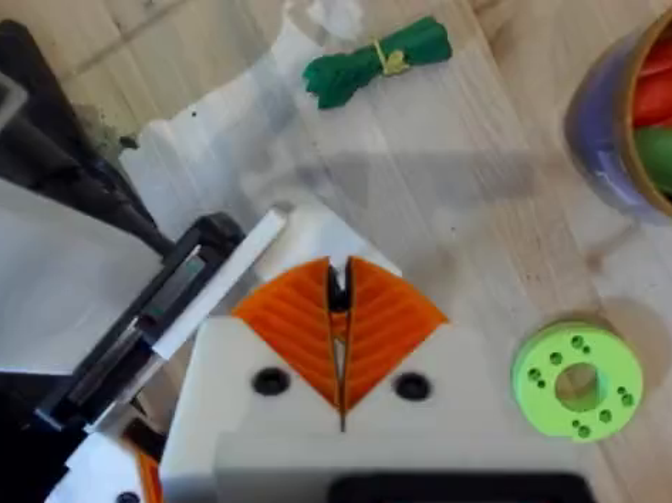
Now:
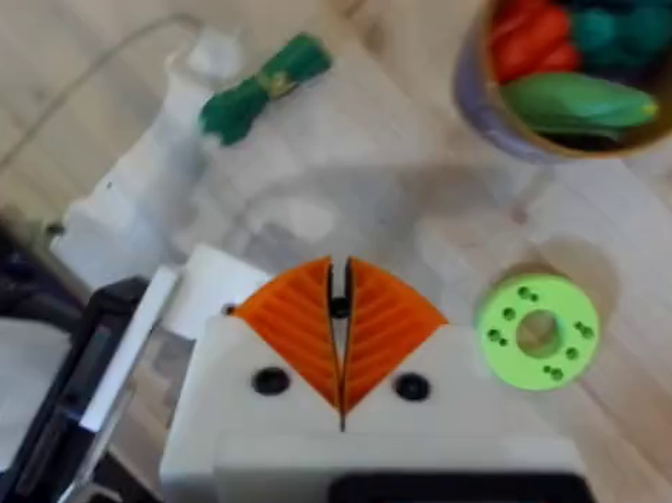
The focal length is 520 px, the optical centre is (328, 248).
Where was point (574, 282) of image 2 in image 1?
[629, 346]
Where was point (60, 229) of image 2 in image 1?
[133, 143]
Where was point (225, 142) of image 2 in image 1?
[322, 104]
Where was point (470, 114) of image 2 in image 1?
[583, 148]
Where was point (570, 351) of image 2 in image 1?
[604, 413]
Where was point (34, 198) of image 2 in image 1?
[115, 105]
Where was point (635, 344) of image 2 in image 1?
[667, 423]
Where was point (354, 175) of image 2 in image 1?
[440, 174]
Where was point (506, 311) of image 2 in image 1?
[553, 355]
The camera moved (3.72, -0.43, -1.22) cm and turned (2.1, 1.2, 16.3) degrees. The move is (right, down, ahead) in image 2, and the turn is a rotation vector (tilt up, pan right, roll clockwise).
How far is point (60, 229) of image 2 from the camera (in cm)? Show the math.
Match in image 1: (133, 143)
Lens distortion: small
Without the rotation = (133, 143) rotated by (-2.1, -1.2, -16.3) degrees = (102, 222)
Parallax in x = 102 - 60 = 42 px
Pixels from centre = 102 - 328 = -226 px
Depth = (focal length * move right - pixels from centre * move ahead) / parallax = (520 * 3.72 - (-226) * (-1.22)) / 42 = (1934.4 - 275.72) / 42 = 1658.68 / 42 = 39.5 cm
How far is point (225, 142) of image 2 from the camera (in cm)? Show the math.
Match in image 1: (322, 104)
Lens distortion: small
Without the rotation = (322, 104) rotated by (-2.1, -1.2, -16.3) degrees = (274, 133)
Parallax in x = 274 - 225 = 49 px
Pixels from centre = 274 - 328 = -54 px
Depth = (focal length * move right - pixels from centre * move ahead) / parallax = (520 * 3.72 - (-54) * (-1.22)) / 49 = (1934.4 - 65.88) / 49 = 1868.52 / 49 = 38.1 cm
